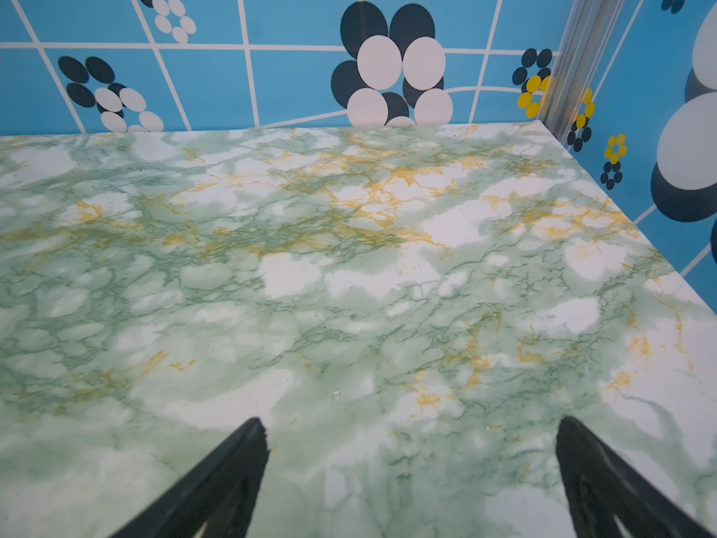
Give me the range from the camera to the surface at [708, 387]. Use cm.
15.2
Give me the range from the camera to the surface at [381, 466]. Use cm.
15.1
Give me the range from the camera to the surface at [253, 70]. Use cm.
37.7
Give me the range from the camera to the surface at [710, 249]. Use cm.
22.1
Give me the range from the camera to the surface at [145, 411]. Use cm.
18.2
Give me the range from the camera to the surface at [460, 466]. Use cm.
14.7
